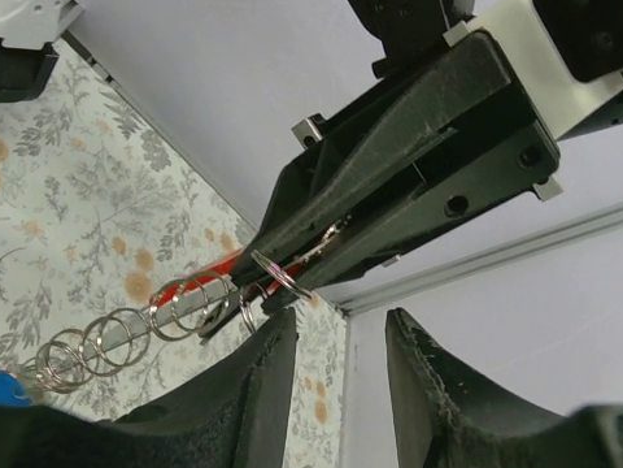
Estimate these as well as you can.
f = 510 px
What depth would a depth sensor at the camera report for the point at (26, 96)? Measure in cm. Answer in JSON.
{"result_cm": 45.5}
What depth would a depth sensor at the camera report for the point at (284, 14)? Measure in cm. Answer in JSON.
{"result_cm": 70.1}
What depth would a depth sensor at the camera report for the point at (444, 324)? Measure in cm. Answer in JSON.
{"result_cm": 94.6}
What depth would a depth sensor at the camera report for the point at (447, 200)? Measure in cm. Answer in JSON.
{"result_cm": 18.8}
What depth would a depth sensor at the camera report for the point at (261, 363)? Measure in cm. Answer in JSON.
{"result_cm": 10.0}
